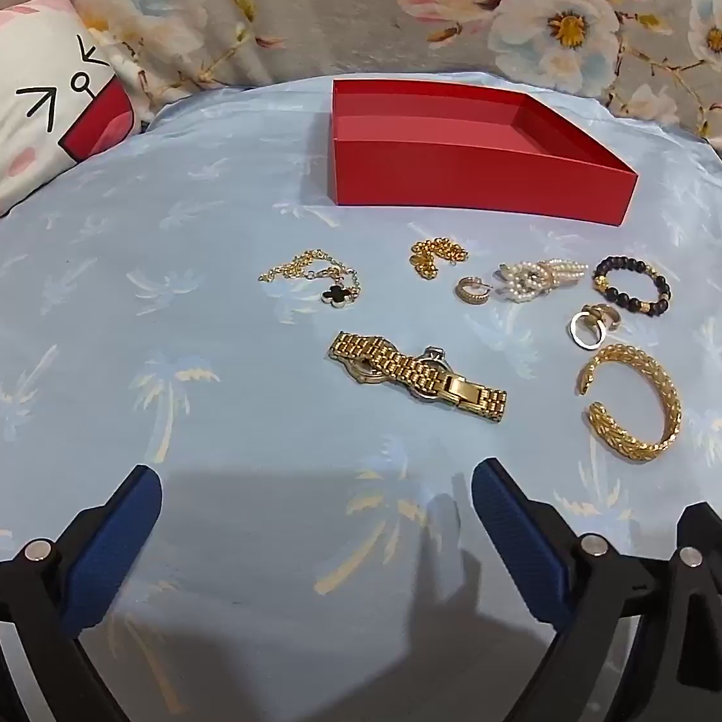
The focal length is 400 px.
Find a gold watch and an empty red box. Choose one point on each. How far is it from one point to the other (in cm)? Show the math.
Gold watch: at (416, 377), depth ~ 15.2 cm
Empty red box: at (474, 181), depth ~ 23.6 cm
Offset in the image plane ~ 14.3 cm
Depth offset = 23.6 - 15.2 = 8.4 cm
Straight-line distance = sqrt(offset in the image plane**2 + depth offset**2) = sqrt(14.3**2 + 8.4**2) = 16.6 cm
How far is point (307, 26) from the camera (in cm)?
42.7
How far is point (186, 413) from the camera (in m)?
0.15
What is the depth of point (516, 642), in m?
0.09
